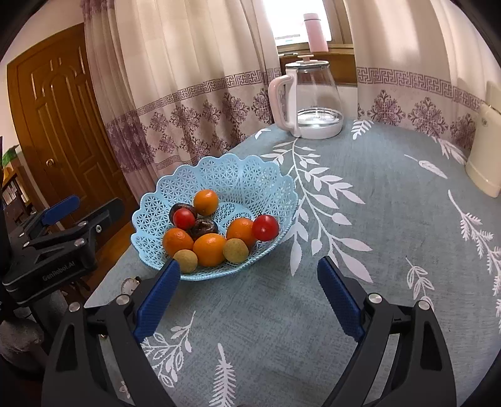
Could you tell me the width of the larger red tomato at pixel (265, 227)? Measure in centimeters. About 3.0 centimeters across.
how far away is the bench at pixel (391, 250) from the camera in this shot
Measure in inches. Close to 7.1 inches.
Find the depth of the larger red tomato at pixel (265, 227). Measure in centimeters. I'd estimate 20.2 centimeters.
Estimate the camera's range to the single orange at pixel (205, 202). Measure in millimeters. The camera is 270 millimeters from the single orange at pixel (205, 202).
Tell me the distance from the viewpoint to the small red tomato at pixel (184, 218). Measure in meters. I'd estimate 0.227 meters.
